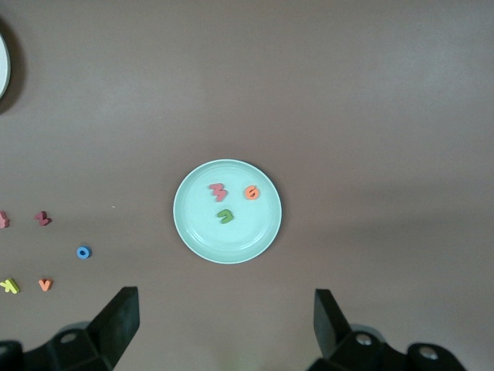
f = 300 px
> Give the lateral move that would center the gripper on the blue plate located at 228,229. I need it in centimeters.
Taken left-right from the claw, the blue plate located at 228,229 is located 2.4 cm left.
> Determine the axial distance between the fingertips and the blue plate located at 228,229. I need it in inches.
Ignoring sideways offset, the blue plate located at 228,229 is ahead of the fingertips along the gripper's pointing direction by 15.9 in.
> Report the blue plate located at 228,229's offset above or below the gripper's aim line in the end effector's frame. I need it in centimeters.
The TCP, moving up or down in the gripper frame to center on the blue plate located at 228,229, needs to go 7.0 cm down.
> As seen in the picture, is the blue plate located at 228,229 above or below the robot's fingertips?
The blue plate located at 228,229 appears above the robot's fingertips in the picture.
